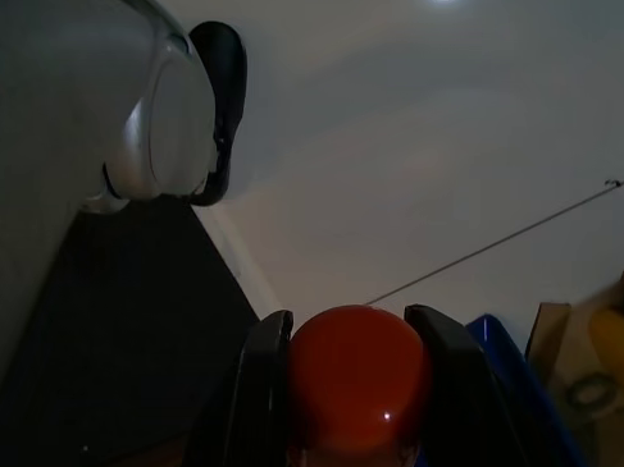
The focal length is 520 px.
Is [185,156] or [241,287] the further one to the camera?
[241,287]

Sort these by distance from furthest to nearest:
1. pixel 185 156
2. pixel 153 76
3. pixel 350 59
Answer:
pixel 350 59, pixel 185 156, pixel 153 76

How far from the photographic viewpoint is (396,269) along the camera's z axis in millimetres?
659

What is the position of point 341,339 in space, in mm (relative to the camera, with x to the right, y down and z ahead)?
(5, 17, 85)

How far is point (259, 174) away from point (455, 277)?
0.926 feet

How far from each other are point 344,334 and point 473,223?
0.593m

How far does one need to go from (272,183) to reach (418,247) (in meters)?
0.199

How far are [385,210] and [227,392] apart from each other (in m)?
0.568

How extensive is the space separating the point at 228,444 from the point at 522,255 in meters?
0.658

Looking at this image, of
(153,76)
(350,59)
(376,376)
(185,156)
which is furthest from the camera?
(350,59)

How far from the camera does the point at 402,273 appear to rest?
66.2 centimetres

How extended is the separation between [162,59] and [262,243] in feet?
1.424

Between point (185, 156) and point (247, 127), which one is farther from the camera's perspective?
point (247, 127)

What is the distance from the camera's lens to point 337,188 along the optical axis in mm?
618

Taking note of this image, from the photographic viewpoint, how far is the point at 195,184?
0.318 metres

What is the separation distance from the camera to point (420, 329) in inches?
3.64

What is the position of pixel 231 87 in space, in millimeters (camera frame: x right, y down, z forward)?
(-85, -154, 546)

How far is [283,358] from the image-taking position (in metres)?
0.084

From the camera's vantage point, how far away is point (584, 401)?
0.740 meters

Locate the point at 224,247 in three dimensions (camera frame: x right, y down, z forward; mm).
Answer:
(-106, 17, 630)

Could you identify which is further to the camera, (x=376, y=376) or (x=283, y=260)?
(x=283, y=260)

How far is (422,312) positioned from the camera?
0.094 m

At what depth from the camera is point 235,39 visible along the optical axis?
54.7 centimetres
